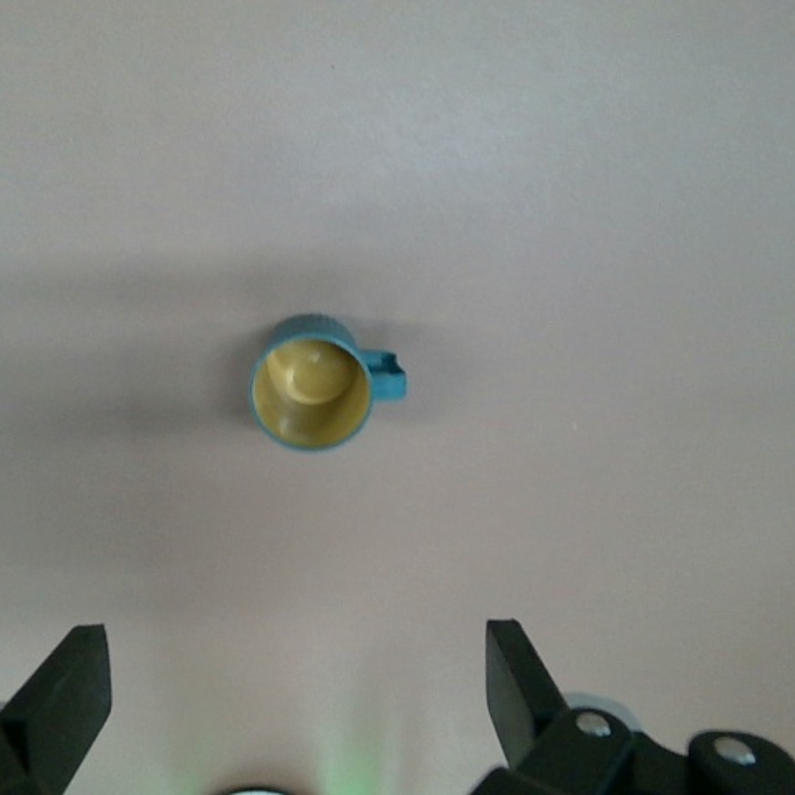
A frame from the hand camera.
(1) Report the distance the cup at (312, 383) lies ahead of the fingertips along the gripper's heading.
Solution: 0.347 metres
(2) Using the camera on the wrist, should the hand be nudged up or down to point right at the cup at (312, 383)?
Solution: up
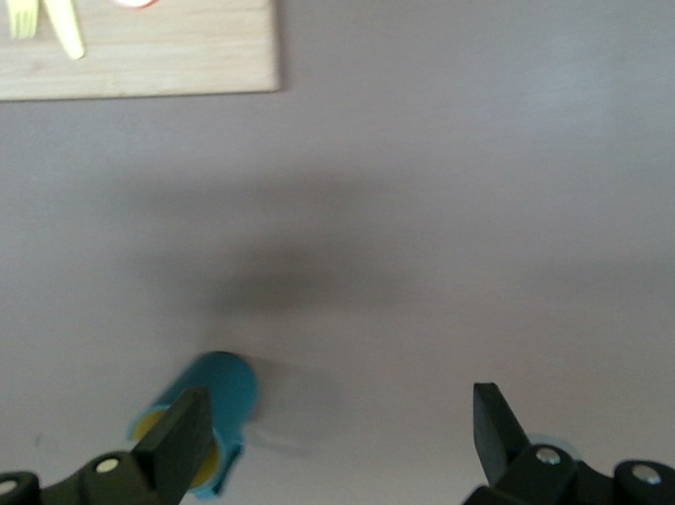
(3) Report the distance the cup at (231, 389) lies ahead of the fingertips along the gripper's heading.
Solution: 0.216 metres
